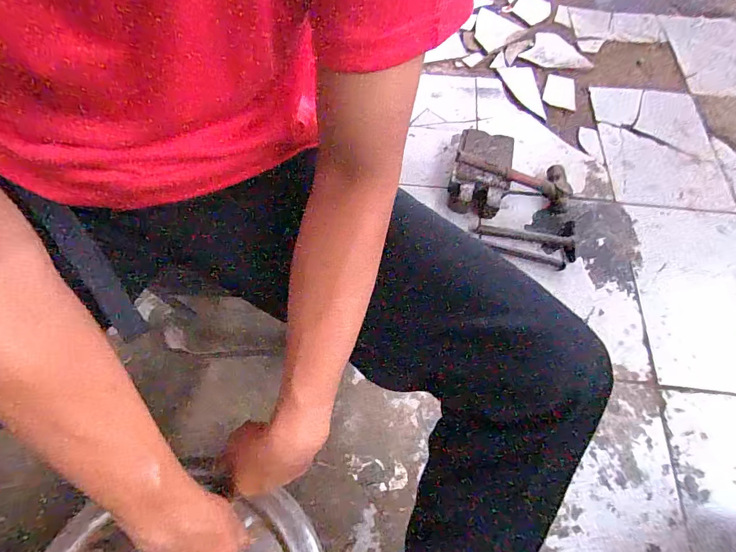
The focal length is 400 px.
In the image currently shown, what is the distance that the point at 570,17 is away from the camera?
1182 mm

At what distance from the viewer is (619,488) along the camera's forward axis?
63.2 centimetres

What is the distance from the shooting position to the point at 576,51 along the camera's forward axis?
43.35 inches

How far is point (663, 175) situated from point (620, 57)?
1.446 feet

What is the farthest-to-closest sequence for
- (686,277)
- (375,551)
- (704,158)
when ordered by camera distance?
(704,158) → (686,277) → (375,551)

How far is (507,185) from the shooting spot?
0.84 metres

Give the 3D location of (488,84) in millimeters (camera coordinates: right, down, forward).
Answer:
(323, -514, 1068)

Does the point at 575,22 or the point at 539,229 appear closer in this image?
the point at 539,229

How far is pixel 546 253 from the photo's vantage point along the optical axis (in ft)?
2.73

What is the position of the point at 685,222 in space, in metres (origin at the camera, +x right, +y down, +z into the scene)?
(0.686, -0.116, 0.861)

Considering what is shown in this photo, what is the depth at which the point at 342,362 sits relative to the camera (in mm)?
337

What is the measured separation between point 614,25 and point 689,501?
4.081 feet

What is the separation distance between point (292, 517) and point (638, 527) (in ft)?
1.75

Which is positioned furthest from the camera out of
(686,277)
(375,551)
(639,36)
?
(639,36)

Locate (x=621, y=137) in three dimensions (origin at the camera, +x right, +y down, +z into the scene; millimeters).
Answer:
(610, -334, 960)

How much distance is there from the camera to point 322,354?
1.069 ft

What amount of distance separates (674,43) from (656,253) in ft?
2.42

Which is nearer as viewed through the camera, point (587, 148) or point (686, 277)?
point (686, 277)

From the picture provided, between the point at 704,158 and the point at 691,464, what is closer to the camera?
the point at 691,464

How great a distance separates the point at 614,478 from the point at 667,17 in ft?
4.25

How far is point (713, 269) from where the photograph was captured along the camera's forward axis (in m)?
0.80

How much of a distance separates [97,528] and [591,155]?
111.9 cm

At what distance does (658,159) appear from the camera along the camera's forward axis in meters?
0.93
